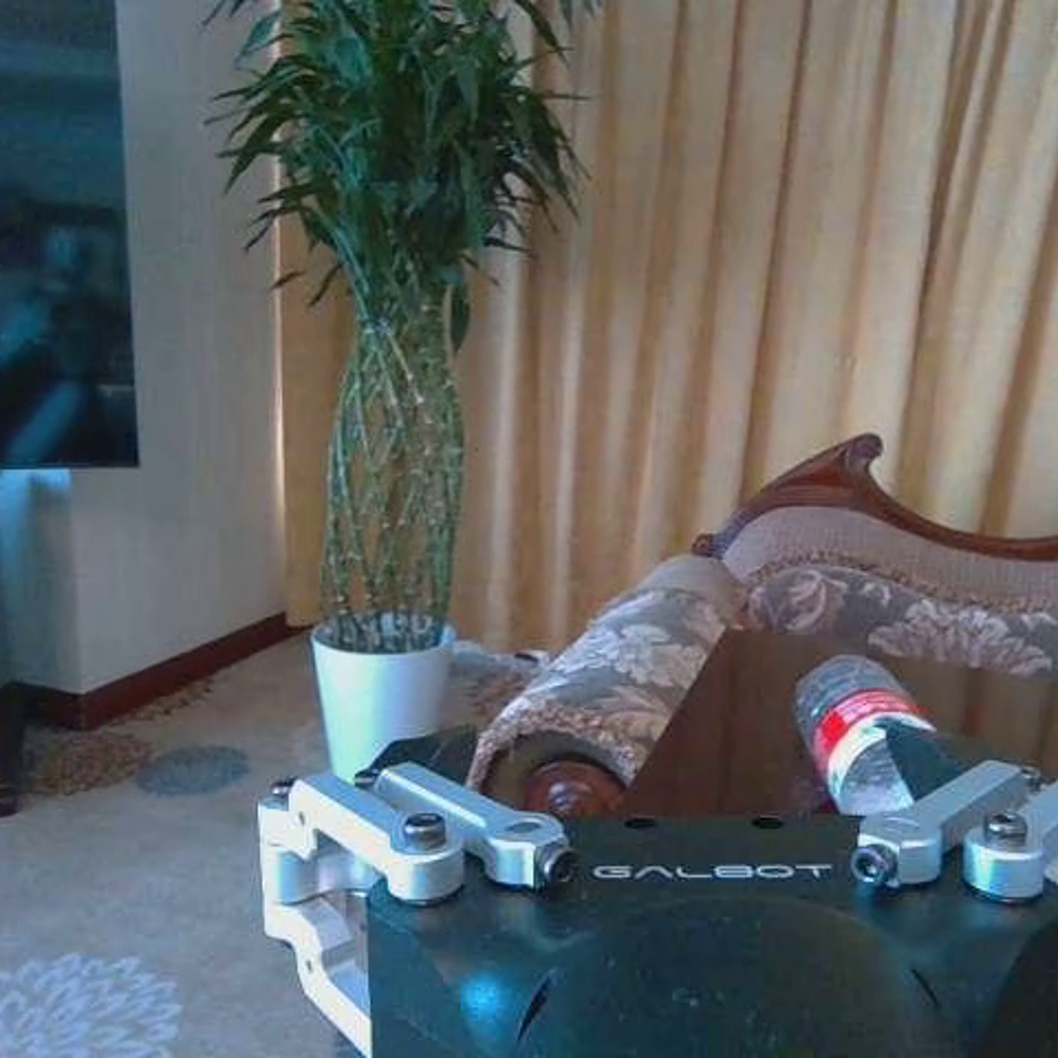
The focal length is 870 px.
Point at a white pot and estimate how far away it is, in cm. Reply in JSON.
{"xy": [380, 699], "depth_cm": 195.6}
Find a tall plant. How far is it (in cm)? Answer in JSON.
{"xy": [404, 122], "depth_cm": 170.0}
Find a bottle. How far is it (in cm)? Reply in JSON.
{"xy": [849, 695], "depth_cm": 47.6}
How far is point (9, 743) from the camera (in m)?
1.897
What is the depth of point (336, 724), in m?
1.990
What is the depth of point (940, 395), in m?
2.293
